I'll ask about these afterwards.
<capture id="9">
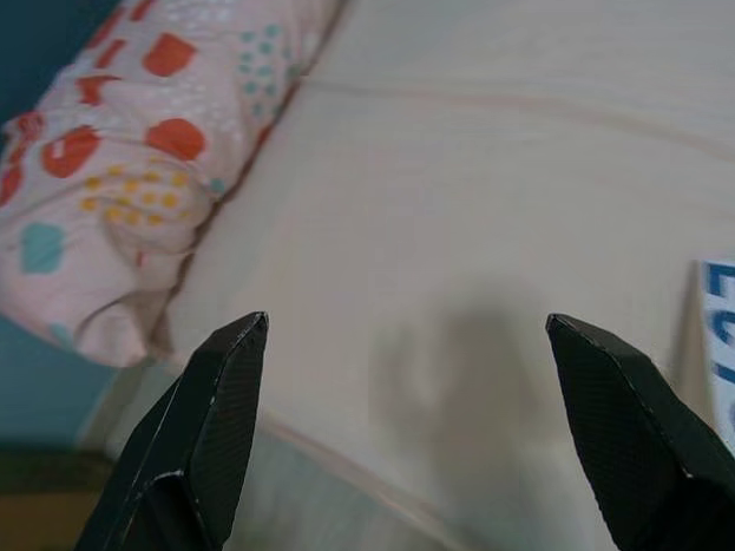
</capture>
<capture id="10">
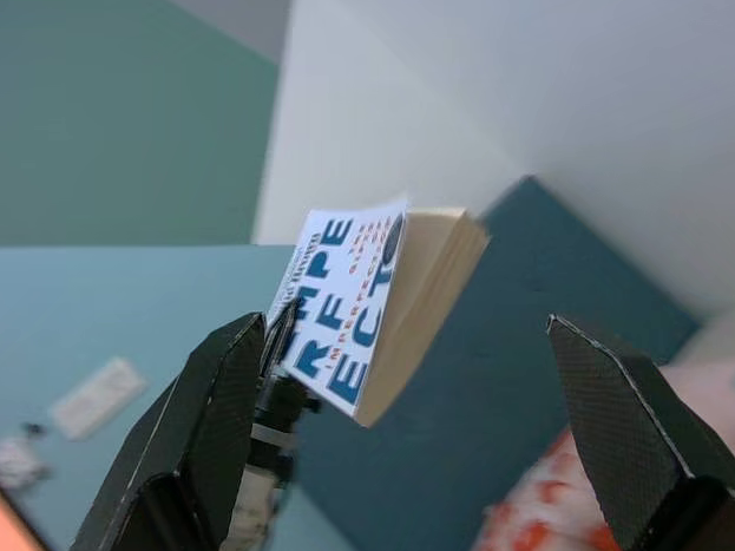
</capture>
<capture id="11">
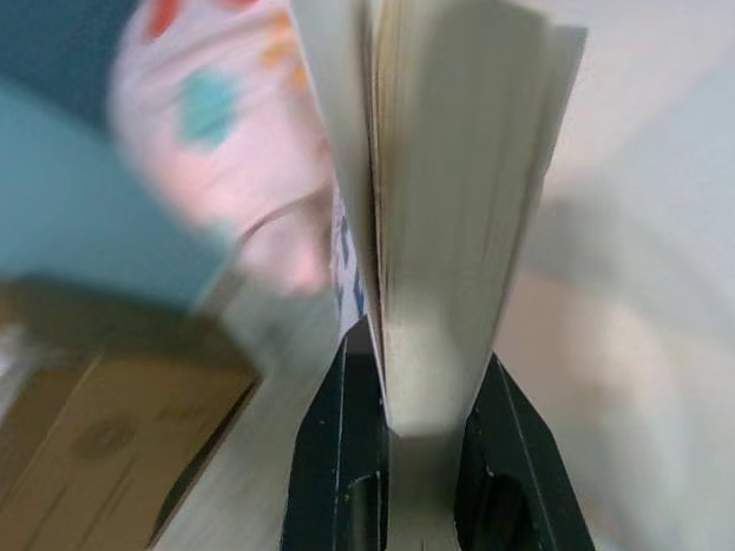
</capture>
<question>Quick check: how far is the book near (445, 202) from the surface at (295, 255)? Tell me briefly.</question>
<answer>Approximately 0.334 m.</answer>
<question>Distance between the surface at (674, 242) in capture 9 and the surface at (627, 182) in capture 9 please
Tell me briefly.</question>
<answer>About 0.060 m, straight-line.</answer>
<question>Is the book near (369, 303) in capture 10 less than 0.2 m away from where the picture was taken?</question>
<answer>No.</answer>
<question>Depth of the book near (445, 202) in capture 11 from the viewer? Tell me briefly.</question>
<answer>0.060 m from the camera.</answer>
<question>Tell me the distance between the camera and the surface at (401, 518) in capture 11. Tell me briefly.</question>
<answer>Maybe 0.076 m.</answer>
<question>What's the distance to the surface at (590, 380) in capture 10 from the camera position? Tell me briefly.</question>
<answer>The surface at (590, 380) in capture 10 sits about 0.094 m away.</answer>
